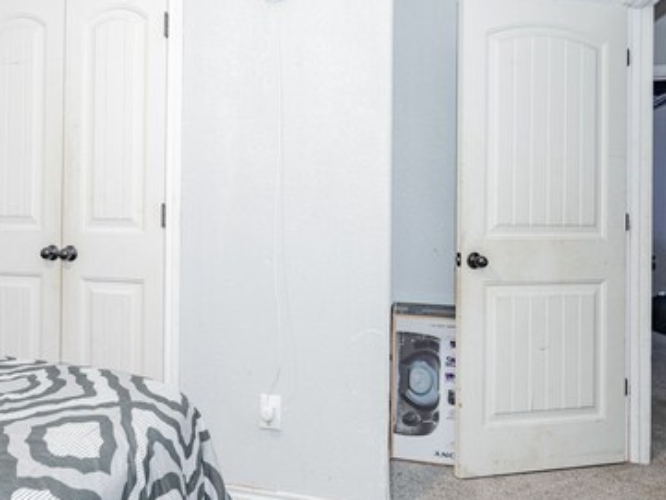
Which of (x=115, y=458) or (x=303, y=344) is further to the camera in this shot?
(x=303, y=344)

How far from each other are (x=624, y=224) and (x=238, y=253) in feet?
5.95

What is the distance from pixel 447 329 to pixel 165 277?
1336 millimetres

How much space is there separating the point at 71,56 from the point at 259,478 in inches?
74.8

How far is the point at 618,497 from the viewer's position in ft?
8.69

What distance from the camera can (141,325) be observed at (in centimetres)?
241

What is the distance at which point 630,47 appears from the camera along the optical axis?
9.60 ft

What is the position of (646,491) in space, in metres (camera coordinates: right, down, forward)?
(1.27, 0.99, 2.72)

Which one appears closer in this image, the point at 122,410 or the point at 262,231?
the point at 122,410

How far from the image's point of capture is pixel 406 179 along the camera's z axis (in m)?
3.21

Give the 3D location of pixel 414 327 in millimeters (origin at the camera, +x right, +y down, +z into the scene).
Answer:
(370, 361, 2919)

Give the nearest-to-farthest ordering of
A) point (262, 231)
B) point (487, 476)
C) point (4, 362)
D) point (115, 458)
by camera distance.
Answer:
point (115, 458)
point (4, 362)
point (262, 231)
point (487, 476)

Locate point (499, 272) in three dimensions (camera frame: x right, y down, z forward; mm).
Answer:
(713, 90, 2738)

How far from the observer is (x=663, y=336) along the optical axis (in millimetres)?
6156

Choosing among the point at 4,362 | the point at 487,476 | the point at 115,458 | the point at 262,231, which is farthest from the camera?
the point at 487,476

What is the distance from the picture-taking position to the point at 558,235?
2.83m

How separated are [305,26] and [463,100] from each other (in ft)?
2.77

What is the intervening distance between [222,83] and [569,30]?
1.61 meters

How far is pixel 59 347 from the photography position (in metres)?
2.46

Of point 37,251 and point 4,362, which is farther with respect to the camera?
point 37,251

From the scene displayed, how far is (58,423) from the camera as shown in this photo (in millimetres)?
1068

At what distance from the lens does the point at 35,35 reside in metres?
2.40

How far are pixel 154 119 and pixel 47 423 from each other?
1541 mm
